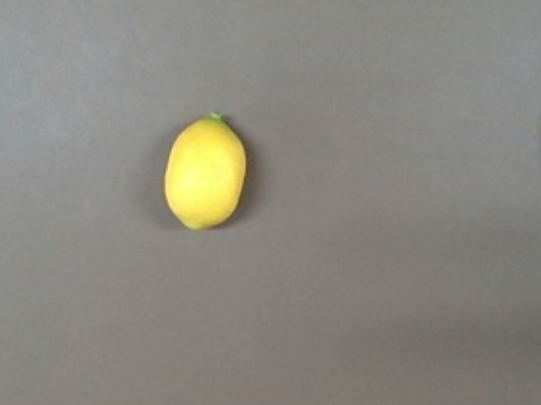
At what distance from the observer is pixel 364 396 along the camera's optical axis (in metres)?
0.647

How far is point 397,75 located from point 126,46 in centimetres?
22.5

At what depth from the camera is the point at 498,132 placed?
631 millimetres

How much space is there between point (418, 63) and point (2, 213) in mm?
372

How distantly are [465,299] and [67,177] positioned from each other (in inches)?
14.08

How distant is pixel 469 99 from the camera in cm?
62.8

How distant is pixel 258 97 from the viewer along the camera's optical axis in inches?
24.55

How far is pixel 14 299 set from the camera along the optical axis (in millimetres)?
632

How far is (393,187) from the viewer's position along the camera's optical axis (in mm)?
632

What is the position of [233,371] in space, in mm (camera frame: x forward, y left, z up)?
(642, 33, -150)

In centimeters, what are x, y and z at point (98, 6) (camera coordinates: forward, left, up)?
(61.4, 14.2, 16.0)

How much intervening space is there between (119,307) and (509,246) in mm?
341

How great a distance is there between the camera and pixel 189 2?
61.6 centimetres

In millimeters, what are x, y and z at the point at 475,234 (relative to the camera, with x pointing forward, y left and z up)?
(638, -175, -29)

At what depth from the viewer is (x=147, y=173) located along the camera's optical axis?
0.626 m

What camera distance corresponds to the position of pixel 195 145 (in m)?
0.576

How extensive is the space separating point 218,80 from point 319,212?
13.8 centimetres

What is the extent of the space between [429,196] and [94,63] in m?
0.302
